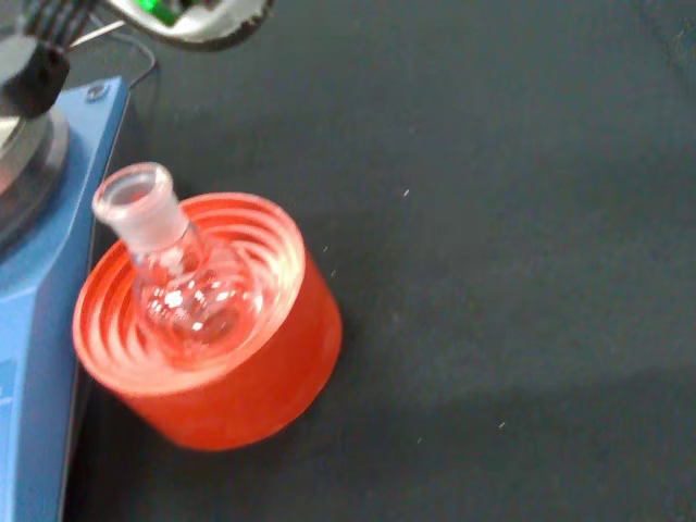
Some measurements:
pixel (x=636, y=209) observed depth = 283 mm
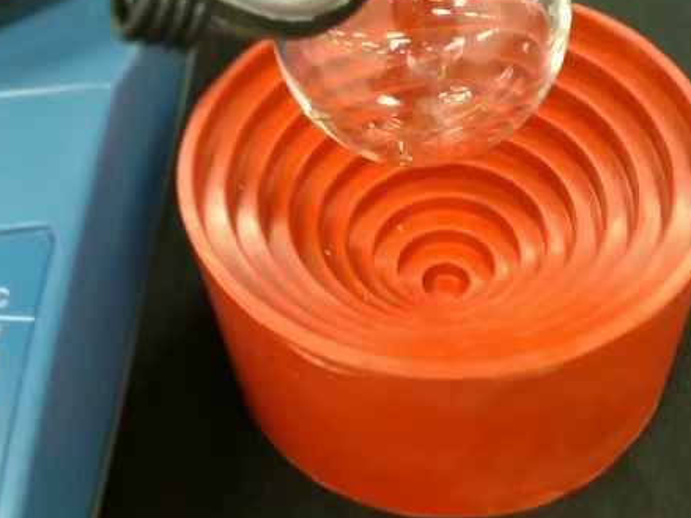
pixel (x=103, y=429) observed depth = 160 mm
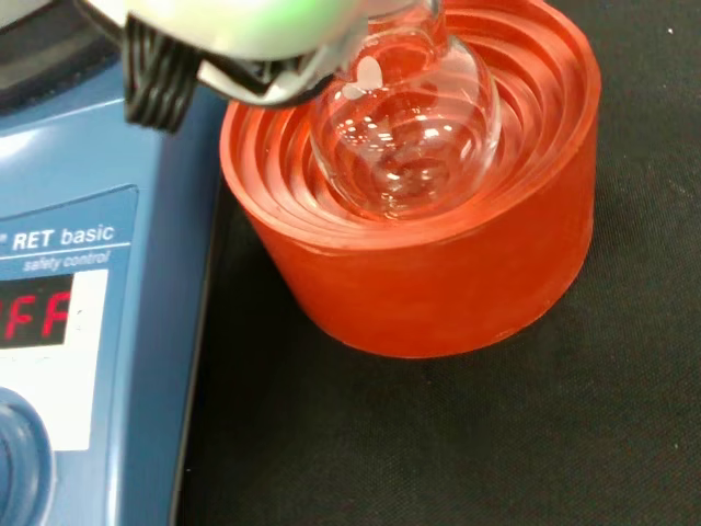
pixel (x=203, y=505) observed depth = 165 mm
